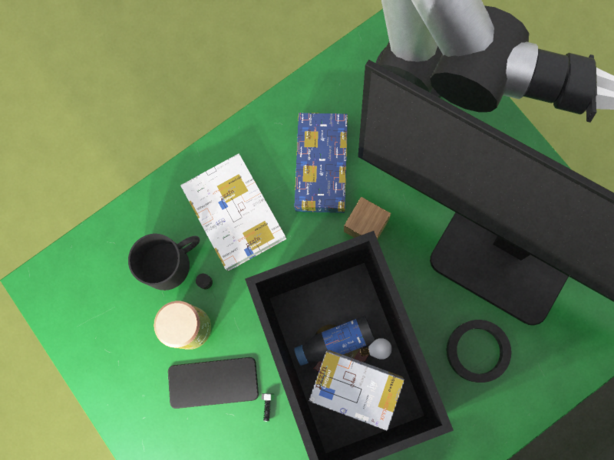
The estimated depth of the box near x=321, y=162 from the camera is 126 centimeters.
Looking through the camera, the can near x=182, y=325 is about 115 centimeters away.
The real-world distance between the can near x=182, y=325 and the box near x=321, y=162 is approximately 37 centimeters.
